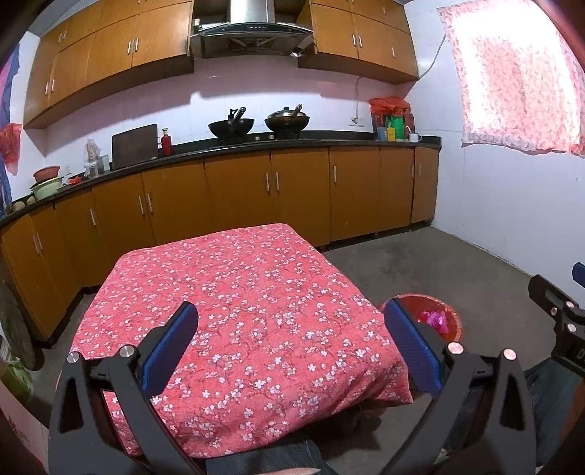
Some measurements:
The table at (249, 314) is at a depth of 33.8 centimeters.
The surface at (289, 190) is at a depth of 133.7 centimeters.
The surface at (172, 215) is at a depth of 115.6 centimeters.
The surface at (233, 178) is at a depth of 120.5 centimeters.
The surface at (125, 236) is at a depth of 109.0 centimeters.
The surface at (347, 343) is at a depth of 26.8 centimeters.
